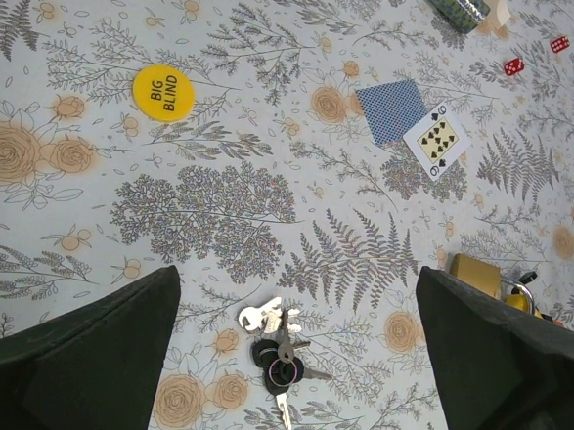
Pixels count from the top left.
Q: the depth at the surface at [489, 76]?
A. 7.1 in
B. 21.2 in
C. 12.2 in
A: B
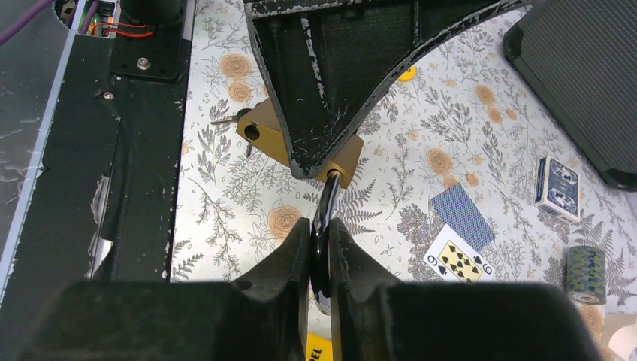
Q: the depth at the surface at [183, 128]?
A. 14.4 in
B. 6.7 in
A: A
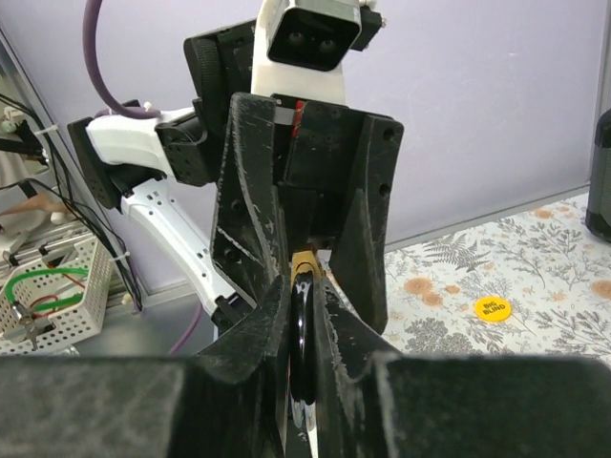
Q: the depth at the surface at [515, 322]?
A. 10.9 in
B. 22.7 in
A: B
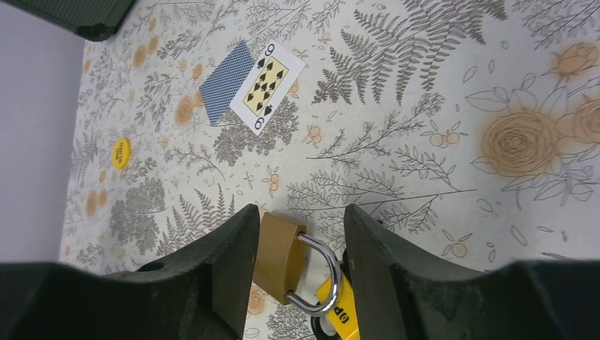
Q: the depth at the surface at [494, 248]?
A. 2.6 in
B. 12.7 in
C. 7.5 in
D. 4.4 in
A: C
